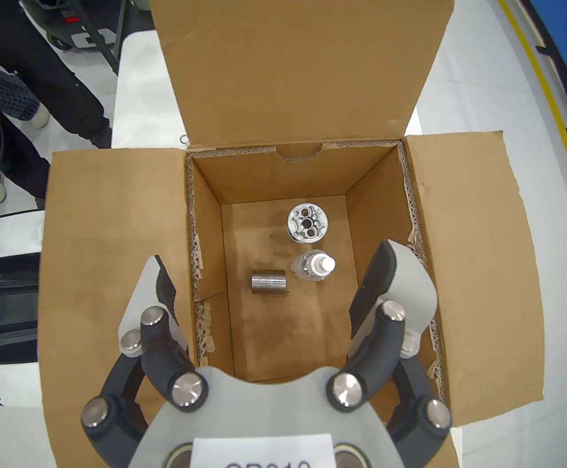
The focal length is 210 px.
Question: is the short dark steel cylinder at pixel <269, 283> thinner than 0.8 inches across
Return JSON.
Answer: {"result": false}

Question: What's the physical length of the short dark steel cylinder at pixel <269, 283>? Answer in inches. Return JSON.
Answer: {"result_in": 2.0}

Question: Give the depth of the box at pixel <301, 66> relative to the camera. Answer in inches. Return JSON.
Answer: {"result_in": 6.3}

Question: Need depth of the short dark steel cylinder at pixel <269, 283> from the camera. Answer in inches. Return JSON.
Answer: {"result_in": 12.3}

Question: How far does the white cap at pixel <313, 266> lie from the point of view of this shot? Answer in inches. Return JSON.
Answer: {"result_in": 9.3}

